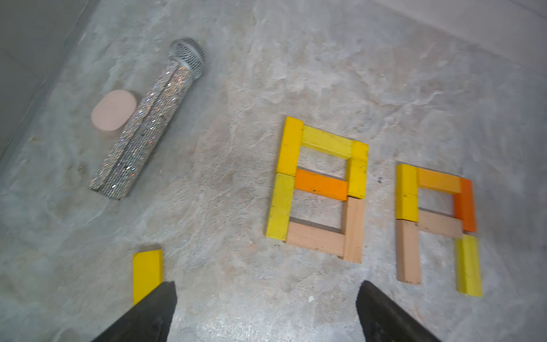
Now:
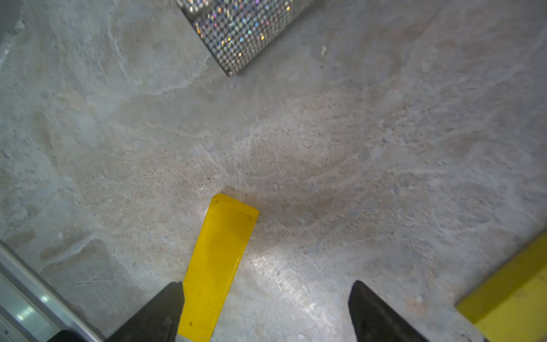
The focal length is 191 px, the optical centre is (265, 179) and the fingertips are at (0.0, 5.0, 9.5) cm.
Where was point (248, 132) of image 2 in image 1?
[141, 217]
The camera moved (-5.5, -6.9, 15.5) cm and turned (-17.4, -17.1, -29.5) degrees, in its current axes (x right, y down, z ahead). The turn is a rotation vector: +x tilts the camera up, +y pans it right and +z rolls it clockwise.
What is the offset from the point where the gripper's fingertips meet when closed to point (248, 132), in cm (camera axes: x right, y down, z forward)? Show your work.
In image 1: (141, 217)
Lens distortion: small, but non-square pixels can throw off triangulation
Estimated depth ≈ 11.8 cm
Right of the camera ≈ -1.1 cm
Down from the camera ≈ -2.7 cm
Offset = (right, down, depth) - fingertips = (-1.1, -2.7, 11.8) - (0.0, 5.0, 9.5) = (-1.1, -7.7, 2.3) cm
Is that point where the fingertips would close? no
